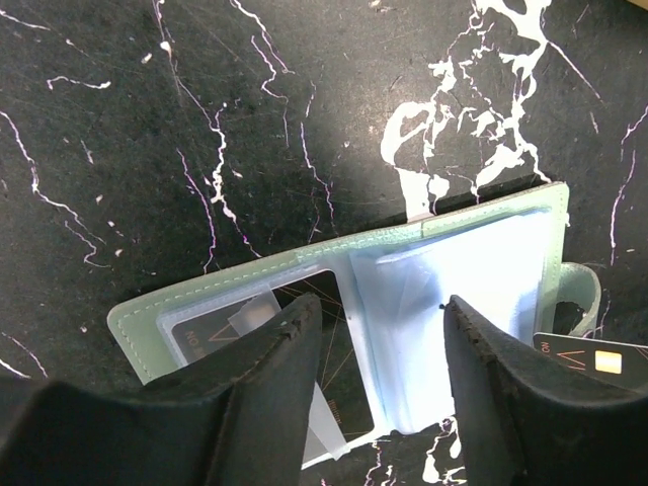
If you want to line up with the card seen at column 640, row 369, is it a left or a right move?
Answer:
right
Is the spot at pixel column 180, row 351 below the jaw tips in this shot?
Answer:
yes
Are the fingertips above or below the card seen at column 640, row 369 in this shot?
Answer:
above
